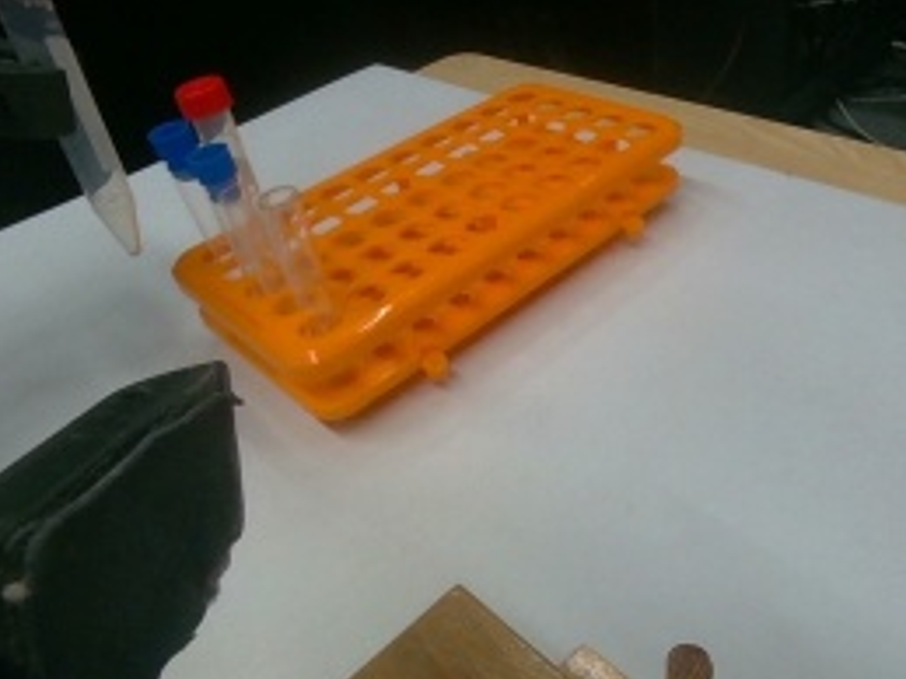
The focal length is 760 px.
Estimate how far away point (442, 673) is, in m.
0.14
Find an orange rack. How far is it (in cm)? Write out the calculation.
Location: (466, 215)
Edge pixels: (240, 351), (681, 130)
Span in the image = sqrt((681 - 240)^2 + (351 - 130)^2) = 493 px
True span: about 24.2 cm
Distance = focal length * true span / span in the image = 760 * 24.2 / 493 = 37.3 cm
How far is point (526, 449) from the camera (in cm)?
30.2
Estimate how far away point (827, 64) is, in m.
1.80
